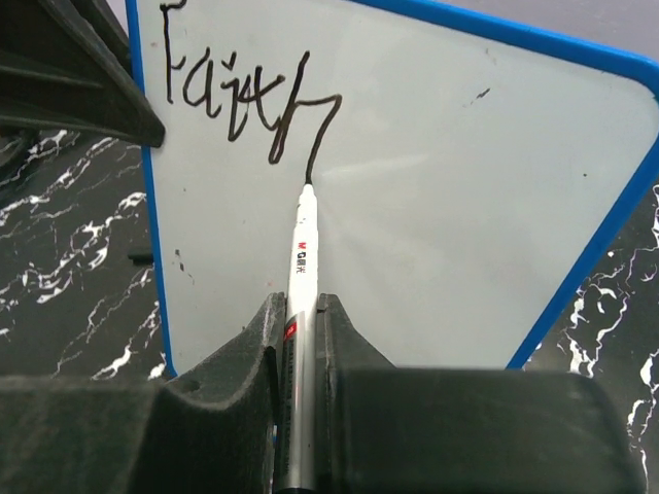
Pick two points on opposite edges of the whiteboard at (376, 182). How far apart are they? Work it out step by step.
Actual size ≈ 22.9 cm
Opposite edges: (147, 186), (654, 178)
Size in the image = √((654 - 147)² + (186 - 178)²) = 507 px
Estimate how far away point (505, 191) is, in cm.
16.2
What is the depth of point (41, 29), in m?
0.18
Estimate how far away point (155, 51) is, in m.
0.20
